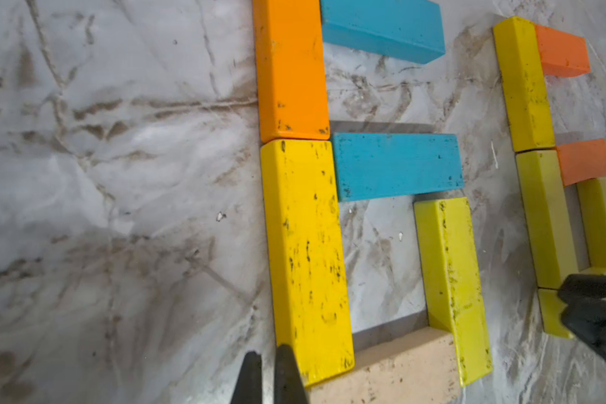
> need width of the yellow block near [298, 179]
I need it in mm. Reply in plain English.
Side to side, the width of the yellow block near [298, 179] is about 31mm.
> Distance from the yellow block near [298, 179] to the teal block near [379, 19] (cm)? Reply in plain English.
Measured point to point, the teal block near [379, 19] and the yellow block near [298, 179] are 9.6cm apart.
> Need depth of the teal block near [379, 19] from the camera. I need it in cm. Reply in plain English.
Relative to the camera, the teal block near [379, 19] sits at a depth of 16.6cm.
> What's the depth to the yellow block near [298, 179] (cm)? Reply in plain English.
Along the camera's viewing axis, the yellow block near [298, 179] is 13.2cm out.
